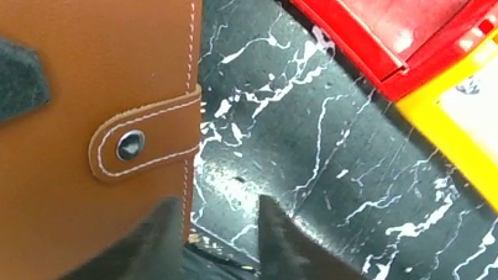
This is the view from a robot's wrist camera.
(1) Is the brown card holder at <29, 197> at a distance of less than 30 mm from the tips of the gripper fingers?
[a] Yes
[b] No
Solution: [b] No
